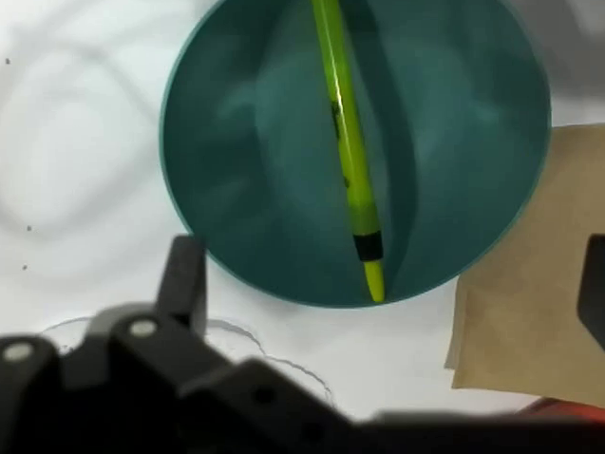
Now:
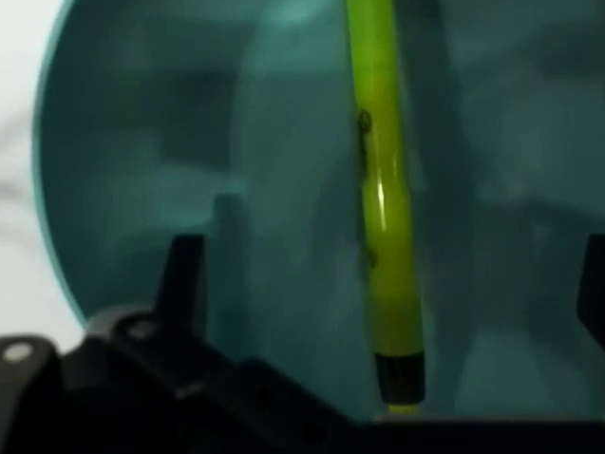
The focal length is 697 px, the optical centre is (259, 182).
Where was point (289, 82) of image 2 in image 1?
[287, 78]
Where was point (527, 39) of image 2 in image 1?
[431, 37]
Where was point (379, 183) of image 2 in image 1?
[347, 142]
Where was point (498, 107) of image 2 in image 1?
[419, 79]
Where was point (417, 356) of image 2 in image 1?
[377, 233]
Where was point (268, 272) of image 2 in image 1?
[286, 195]
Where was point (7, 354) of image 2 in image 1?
on the gripper
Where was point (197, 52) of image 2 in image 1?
[231, 71]
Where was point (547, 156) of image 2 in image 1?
[452, 105]
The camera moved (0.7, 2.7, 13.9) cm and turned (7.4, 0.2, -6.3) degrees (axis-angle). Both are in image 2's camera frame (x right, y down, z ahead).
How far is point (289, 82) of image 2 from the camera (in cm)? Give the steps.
Match in image 1: (287, 78)
Lens distortion: small
Without the rotation = (287, 78) rotated by (-7.4, -0.2, 6.3) degrees = (290, 172)
Shift in y = 172 - 82 = 90 px
Pixels from centre = 172 - 182 = -10 px
Depth = (focal length * move down - pixels from centre * move ahead) / shift = (697 * 2.7 - (-10) * 13.9) / 90 = (1881.9 - (-139)) / 90 = 2020.9 / 90 = 22.5 cm
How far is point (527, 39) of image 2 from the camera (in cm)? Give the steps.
Match in image 1: (431, 37)
Lens distortion: small
Without the rotation = (431, 37) rotated by (-7.4, -0.2, 6.3) degrees = (435, 148)
Shift in y = 148 - 39 = 109 px
Pixels from centre = 148 - 182 = -34 px
Depth = (focal length * move down - pixels from centre * move ahead) / shift = (697 * 2.7 - (-34) * 13.9) / 109 = (1881.9 - (-472.6)) / 109 = 2354.5 / 109 = 21.6 cm
